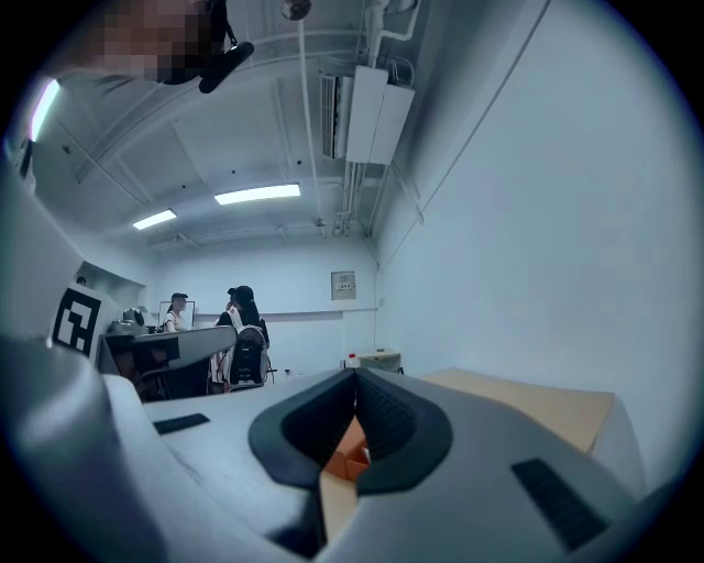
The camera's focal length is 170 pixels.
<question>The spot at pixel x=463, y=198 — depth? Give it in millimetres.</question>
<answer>It's about 934 millimetres away.</answer>
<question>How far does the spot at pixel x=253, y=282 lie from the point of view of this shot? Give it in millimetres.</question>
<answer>About 3033 millimetres from the camera.</answer>
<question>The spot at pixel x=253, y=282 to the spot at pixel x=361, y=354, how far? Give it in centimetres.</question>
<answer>It's about 248.7 centimetres.</answer>
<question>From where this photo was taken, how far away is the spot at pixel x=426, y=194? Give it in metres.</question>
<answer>It's 1.381 metres away.</answer>
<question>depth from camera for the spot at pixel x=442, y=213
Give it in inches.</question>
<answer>The camera is 46.9 inches from the spot at pixel x=442, y=213.</answer>
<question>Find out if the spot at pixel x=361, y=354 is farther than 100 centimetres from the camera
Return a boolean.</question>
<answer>True</answer>
